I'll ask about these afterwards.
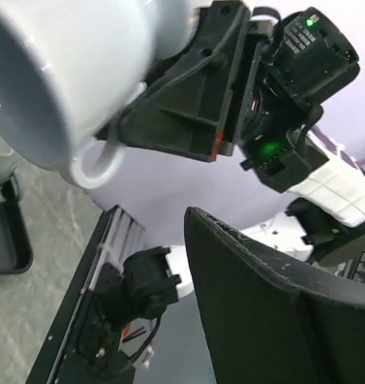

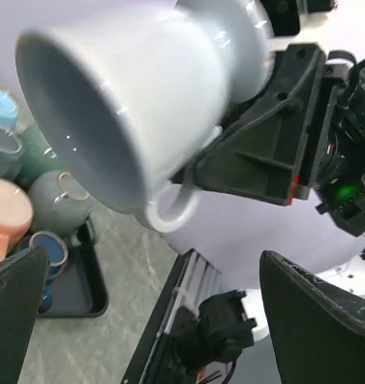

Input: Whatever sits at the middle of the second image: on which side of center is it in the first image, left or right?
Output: Left
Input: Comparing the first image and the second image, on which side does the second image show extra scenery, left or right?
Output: Left
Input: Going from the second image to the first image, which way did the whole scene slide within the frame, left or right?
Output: Left
